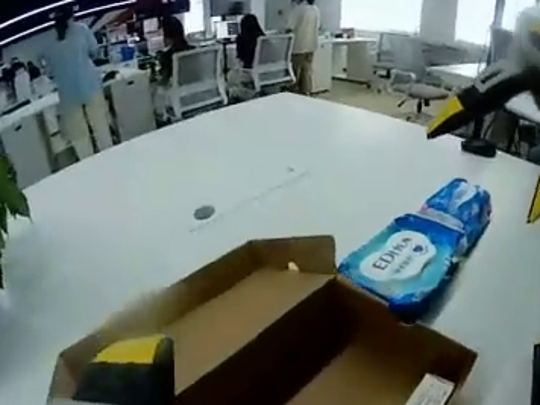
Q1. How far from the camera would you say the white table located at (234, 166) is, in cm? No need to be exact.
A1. 73 centimetres

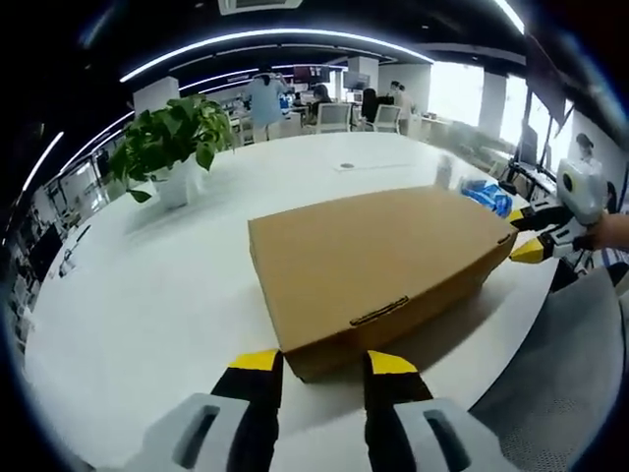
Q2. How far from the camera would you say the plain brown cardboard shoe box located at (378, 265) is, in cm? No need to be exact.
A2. 14 centimetres

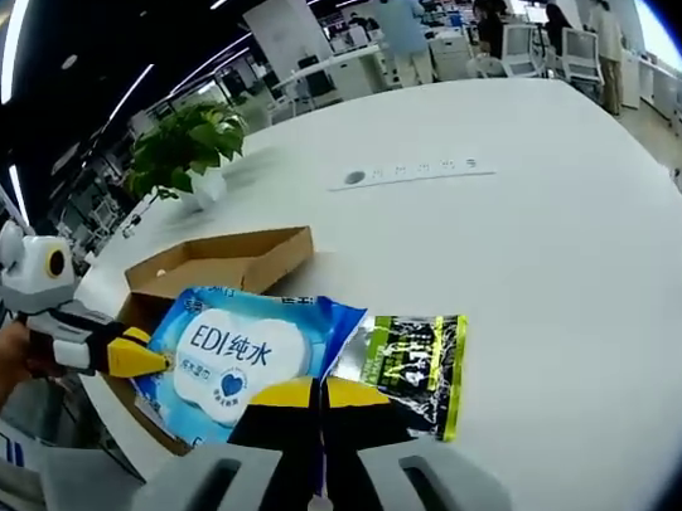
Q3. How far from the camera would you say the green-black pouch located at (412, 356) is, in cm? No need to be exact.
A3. 23 centimetres

